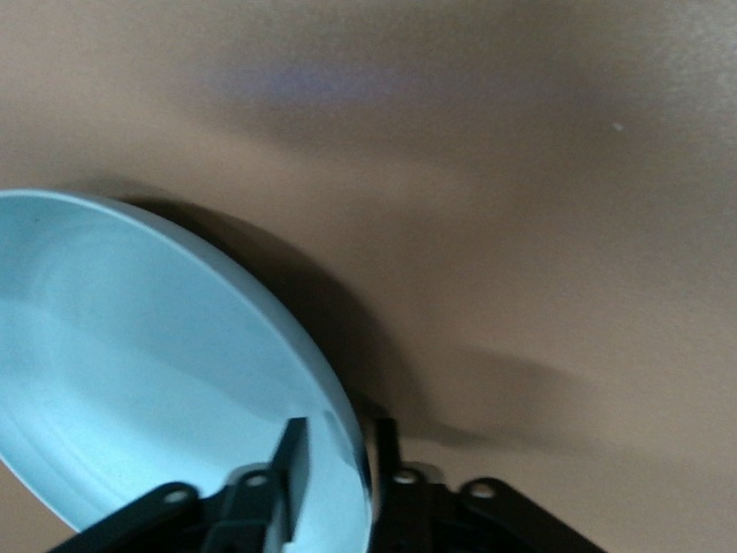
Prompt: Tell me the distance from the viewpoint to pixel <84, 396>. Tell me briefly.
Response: I'd say 0.207 m.

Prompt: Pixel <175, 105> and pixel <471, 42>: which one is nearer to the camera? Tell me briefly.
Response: The nearer one is pixel <471, 42>.

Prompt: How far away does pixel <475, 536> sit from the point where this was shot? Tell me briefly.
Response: 0.103 m.

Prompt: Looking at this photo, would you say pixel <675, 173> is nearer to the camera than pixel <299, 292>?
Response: yes

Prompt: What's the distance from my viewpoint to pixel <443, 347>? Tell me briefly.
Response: I'd say 0.139 m.

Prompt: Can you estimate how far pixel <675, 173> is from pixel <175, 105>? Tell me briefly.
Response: Roughly 0.135 m in a straight line.

